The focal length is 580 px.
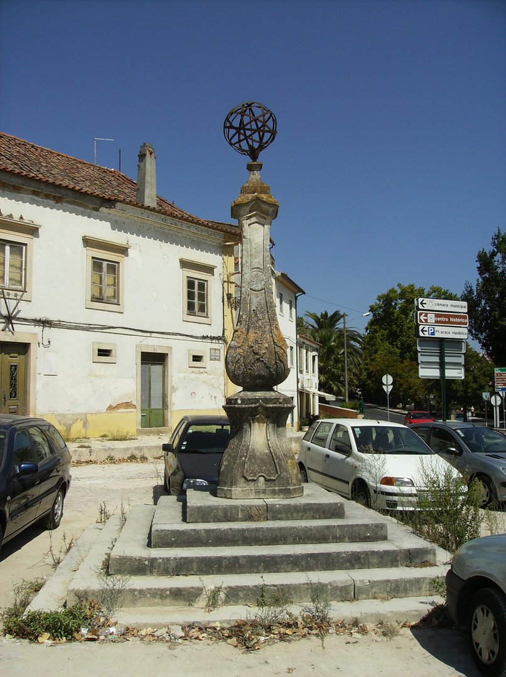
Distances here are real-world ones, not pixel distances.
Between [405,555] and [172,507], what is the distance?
8.07 feet

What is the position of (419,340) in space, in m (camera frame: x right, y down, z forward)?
(3.95, 0.04, 13.81)

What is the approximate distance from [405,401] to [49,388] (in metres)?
49.7

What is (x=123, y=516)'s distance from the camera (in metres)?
6.93

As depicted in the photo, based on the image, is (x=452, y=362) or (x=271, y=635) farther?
(x=452, y=362)

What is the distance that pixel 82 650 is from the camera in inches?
160

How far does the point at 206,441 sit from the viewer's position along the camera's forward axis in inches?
375

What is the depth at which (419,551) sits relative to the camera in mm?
5367

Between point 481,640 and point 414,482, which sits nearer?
point 481,640

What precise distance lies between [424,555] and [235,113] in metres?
5.45

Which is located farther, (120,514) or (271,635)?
(120,514)

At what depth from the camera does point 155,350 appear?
20.3 m

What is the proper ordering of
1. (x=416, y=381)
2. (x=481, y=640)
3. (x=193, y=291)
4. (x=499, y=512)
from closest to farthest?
1. (x=481, y=640)
2. (x=499, y=512)
3. (x=193, y=291)
4. (x=416, y=381)

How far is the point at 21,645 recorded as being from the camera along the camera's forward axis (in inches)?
163

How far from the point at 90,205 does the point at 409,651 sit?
17.2m

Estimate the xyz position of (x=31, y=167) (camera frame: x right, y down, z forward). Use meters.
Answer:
(-7.07, -5.49, 18.61)

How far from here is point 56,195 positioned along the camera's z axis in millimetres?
17719

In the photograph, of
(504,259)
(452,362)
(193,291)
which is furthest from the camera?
(504,259)

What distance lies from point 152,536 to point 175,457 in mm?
3837

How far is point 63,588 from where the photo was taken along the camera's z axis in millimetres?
4922

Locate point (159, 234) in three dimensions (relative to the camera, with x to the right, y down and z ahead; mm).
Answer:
(-3341, -3724, 20875)

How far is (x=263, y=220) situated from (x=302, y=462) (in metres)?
5.44

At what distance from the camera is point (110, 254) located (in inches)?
760
